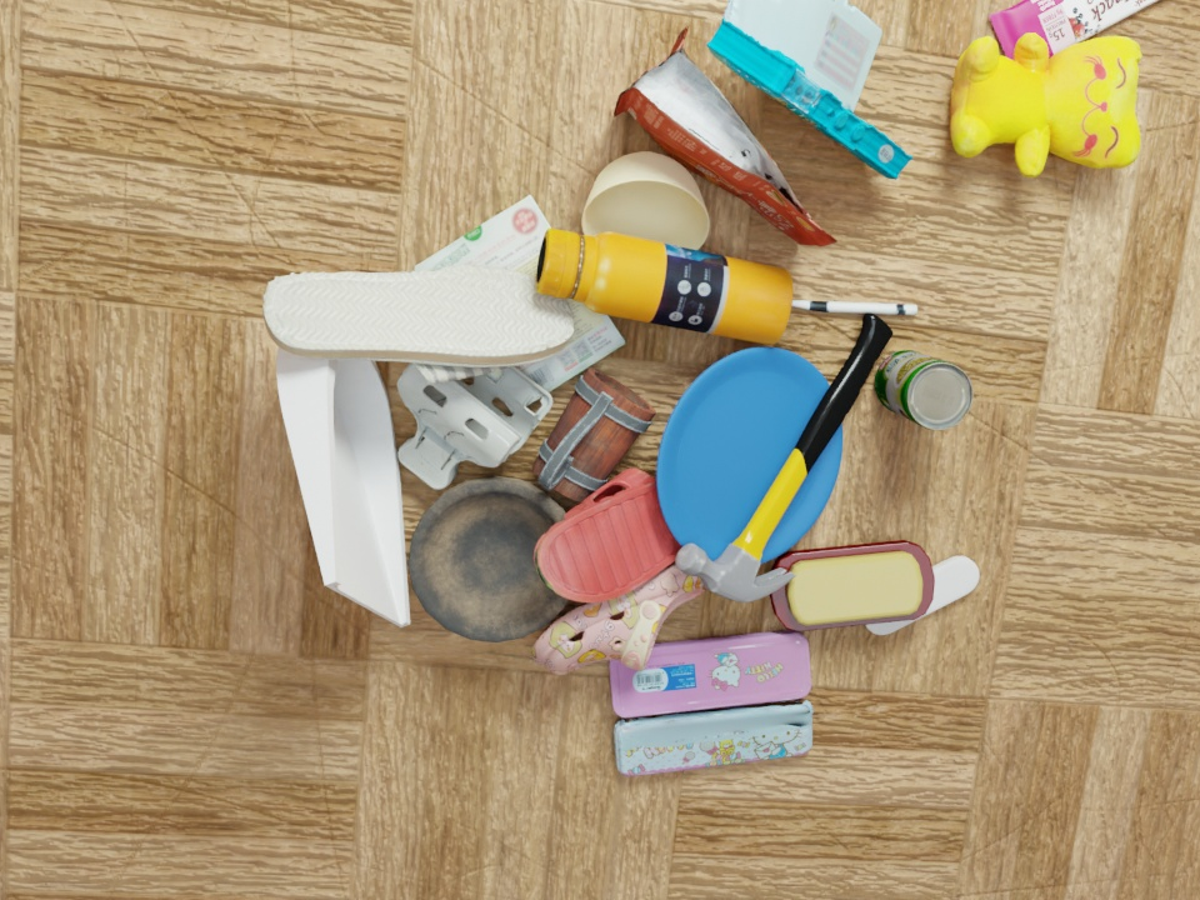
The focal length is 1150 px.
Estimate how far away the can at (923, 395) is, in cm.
113.7
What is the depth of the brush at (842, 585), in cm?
119.7
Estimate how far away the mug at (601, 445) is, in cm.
110.1
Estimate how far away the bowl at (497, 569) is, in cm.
112.8
